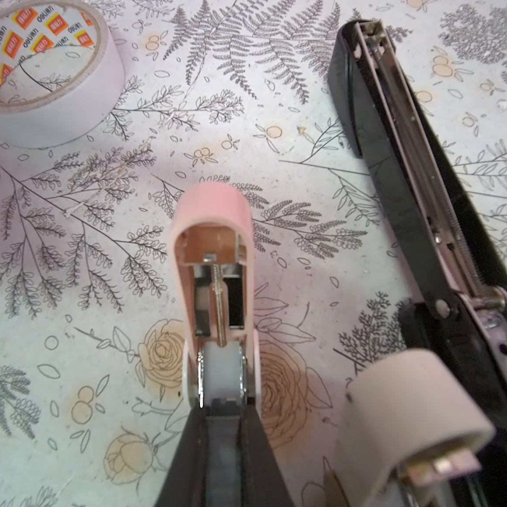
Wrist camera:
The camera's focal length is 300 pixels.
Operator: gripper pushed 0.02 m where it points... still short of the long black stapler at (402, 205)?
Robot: Yes.
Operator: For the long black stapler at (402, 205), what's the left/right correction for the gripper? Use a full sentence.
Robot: The lateral shift required before the jaws line up with the long black stapler at (402, 205) is 76 mm right.
